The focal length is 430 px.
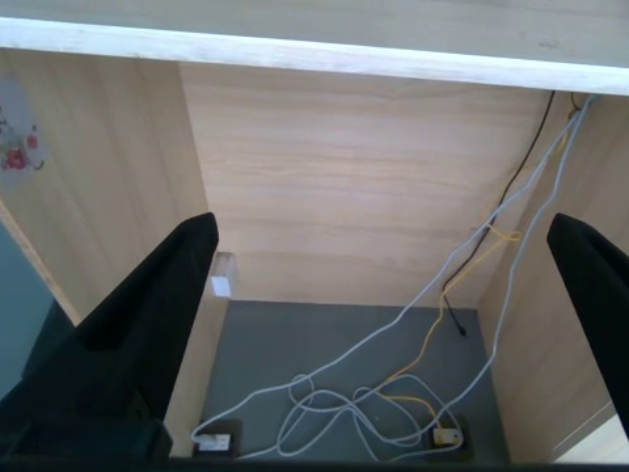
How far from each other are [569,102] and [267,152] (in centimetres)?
56.3

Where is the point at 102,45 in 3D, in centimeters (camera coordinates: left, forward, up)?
(12.3, 26.5, 11.1)

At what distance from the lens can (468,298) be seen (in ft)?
3.794

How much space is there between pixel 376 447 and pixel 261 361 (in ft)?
1.143

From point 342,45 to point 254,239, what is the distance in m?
0.801

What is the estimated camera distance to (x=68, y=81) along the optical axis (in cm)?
47.3

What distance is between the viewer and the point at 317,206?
37.43 inches

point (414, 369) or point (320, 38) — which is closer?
point (320, 38)

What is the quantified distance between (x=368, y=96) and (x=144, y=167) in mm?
391

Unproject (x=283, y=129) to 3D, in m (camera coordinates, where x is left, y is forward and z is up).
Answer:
(0.056, 0.818, 0.198)

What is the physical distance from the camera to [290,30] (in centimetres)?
26.4

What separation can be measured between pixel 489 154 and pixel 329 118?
32.8cm

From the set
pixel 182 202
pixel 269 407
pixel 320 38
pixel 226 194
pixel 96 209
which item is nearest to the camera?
pixel 320 38

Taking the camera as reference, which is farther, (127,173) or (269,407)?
(269,407)

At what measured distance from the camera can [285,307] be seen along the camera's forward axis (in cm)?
118.6

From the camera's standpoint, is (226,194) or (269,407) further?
(269,407)

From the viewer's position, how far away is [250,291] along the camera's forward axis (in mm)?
1173

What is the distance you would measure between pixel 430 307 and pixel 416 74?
39.81 inches

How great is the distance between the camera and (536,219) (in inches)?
34.03

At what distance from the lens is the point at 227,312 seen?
3.859 feet

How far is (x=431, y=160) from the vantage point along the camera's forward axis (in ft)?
2.809

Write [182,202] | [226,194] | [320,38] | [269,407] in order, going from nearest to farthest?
[320,38] < [182,202] < [226,194] < [269,407]

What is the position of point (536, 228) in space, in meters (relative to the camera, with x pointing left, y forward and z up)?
(-0.468, 0.866, 0.014)
